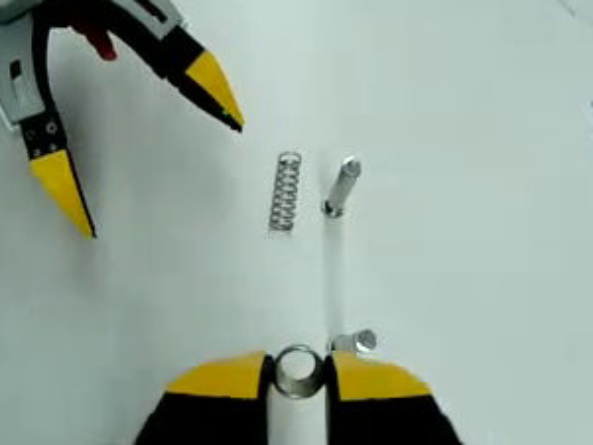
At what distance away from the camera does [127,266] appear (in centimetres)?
24.7

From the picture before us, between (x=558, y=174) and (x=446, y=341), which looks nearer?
(x=446, y=341)

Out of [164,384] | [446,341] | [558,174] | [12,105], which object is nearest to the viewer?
[12,105]

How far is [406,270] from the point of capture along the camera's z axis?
268 millimetres

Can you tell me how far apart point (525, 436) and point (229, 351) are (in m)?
0.21

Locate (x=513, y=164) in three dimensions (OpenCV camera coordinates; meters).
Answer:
(0.180, -0.043, 0.309)

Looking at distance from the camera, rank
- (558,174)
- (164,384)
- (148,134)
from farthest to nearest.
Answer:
(558,174)
(148,134)
(164,384)

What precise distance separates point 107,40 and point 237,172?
0.13 metres

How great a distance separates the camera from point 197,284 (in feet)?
0.82

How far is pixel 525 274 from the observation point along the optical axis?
27.5 cm

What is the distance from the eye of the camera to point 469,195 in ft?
0.96

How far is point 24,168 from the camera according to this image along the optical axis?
259 mm

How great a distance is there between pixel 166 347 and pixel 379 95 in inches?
9.60

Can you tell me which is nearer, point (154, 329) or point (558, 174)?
point (154, 329)

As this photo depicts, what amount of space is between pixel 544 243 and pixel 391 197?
0.13 metres

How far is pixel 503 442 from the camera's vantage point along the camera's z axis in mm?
229

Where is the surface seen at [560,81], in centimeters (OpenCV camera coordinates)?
(28.3, -13.9, 35.8)

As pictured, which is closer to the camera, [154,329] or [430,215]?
[154,329]

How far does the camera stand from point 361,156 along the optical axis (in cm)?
29.5

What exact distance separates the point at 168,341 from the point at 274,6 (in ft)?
0.97

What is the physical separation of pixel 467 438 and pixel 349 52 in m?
0.32

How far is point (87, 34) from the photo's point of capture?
0.23 m

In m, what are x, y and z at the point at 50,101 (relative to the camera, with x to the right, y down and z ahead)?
(-0.128, -0.058, 0.181)
